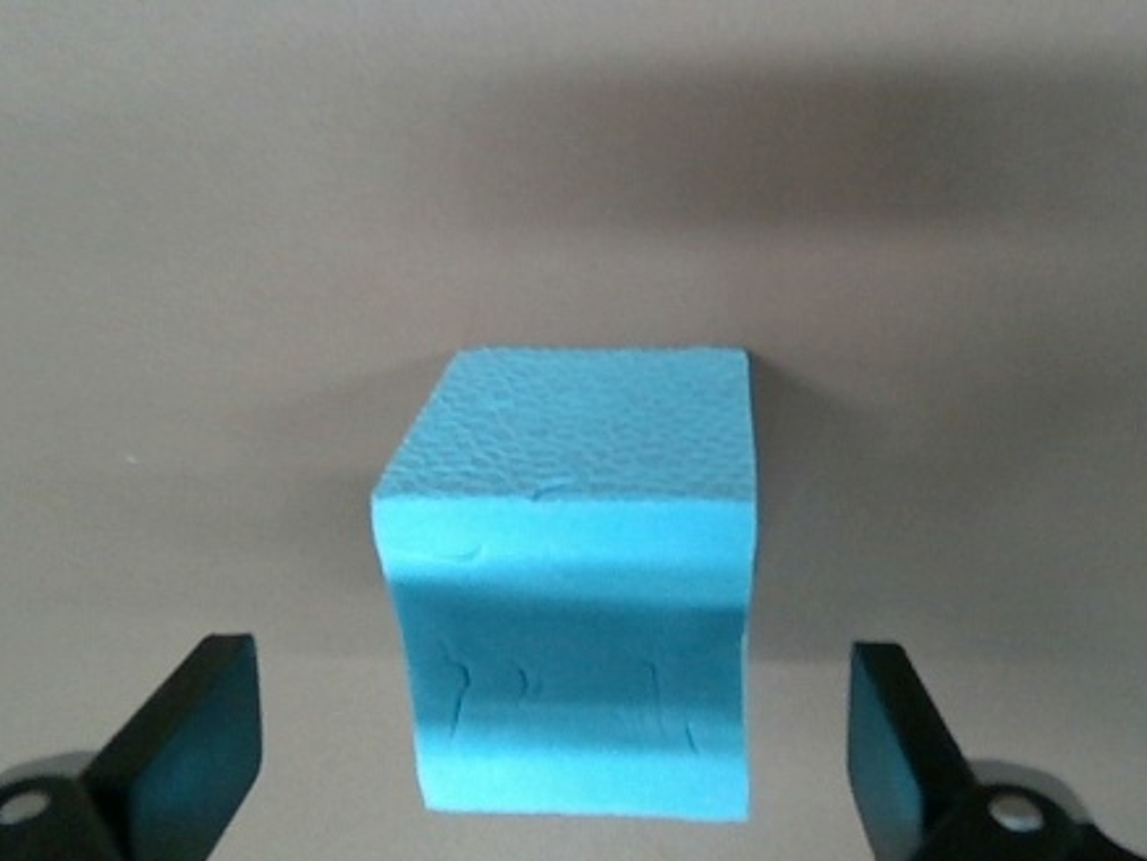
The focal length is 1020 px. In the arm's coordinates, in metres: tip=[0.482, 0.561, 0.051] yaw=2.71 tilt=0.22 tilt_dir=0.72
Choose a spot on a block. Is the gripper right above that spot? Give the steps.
Block: at (566, 495)
Going straight down, the gripper lands at: (566, 648)
Offset right in the picture ≈ 0.000 m
Offset up in the picture ≈ 0.028 m
Picture right, in the arm's axes = (cos(yaw), sin(yaw)) = (cos(2.71), sin(2.71)) = (-0.908, 0.418)
Picture up, in the arm's axes = (-sin(yaw), cos(yaw)) = (-0.418, -0.908)
Move = offset right × picture right + offset up × picture up = 0.000 × (-0.908, 0.418) + 0.028 × (-0.418, -0.908) = (-0.012, -0.025) m
New position = tip + move = (0.482, 0.561) + (-0.012, -0.025) = (0.470, 0.536) m
Distance to move = √((-0.012)² + (-0.025)²) = 0.028 m
Lined up (within 0.02 m)? 0.028 ≥ 0.02, so no
